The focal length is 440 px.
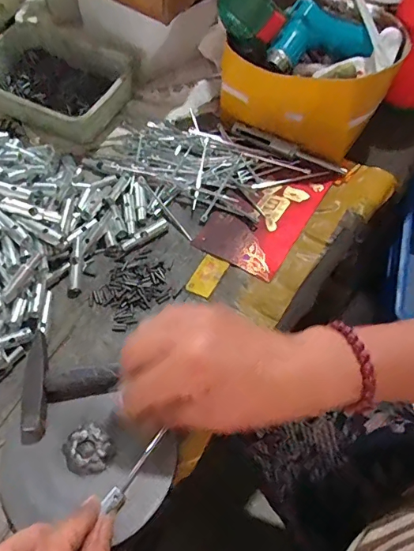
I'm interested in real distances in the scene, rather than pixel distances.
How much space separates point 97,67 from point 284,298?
1.267 feet

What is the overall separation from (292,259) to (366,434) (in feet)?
0.70

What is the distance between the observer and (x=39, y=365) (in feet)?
1.14

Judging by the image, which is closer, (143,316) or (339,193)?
(143,316)

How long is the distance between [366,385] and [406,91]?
0.45m

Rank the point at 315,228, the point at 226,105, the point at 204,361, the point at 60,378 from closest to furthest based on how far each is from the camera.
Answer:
the point at 204,361 → the point at 60,378 → the point at 315,228 → the point at 226,105

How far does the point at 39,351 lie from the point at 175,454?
135mm

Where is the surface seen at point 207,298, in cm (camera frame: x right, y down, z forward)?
(0.0, 2.1, 39.8)

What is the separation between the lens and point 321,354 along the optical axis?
294 millimetres

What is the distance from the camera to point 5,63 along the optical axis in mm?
553

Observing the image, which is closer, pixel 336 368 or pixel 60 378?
pixel 336 368

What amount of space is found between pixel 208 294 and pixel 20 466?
0.20m

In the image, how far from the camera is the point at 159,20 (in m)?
0.48

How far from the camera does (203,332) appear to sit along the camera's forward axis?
28.1cm

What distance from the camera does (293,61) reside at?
44.1 centimetres

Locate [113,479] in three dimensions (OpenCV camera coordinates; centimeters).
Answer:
(-6.6, 14.4, 31.1)

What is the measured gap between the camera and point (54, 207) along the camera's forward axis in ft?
1.38

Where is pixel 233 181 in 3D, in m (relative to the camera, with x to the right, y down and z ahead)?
(0.028, -0.099, 0.469)

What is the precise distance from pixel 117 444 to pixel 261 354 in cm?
13.2

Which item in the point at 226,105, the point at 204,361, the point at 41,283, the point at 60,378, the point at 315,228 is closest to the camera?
the point at 204,361

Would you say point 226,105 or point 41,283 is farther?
point 226,105

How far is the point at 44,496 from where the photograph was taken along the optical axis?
1.012ft

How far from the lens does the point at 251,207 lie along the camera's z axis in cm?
45.4
